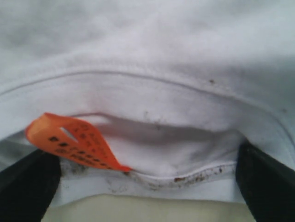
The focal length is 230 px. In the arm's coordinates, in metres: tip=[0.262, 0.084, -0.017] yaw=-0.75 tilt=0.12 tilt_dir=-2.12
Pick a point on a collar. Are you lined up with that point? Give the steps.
Collar: pixel (152, 92)
Going straight down, the gripper lands at: (150, 161)
Gap right in the image ≈ 0.001 m
Gap up in the image ≈ 0.042 m
Image right, in the arm's axes = (cos(yaw), sin(yaw)) = (cos(-0.75), sin(-0.75)) = (0.732, -0.682)
Image up, in the arm's axes = (-sin(yaw), cos(yaw)) = (0.682, 0.732)
Move = gap right × image right + gap up × image up = 0.001 × (0.732, -0.682) + 0.042 × (0.682, 0.732) = (0.029, 0.030) m
Target = tip + move = (0.262, 0.084) + (0.029, 0.030) = (0.291, 0.114) m
Distance to move = √(0.029² + 0.030²) = 0.042 m
Lined up (within 0.02 m)? 0.042 ≥ 0.02, so no
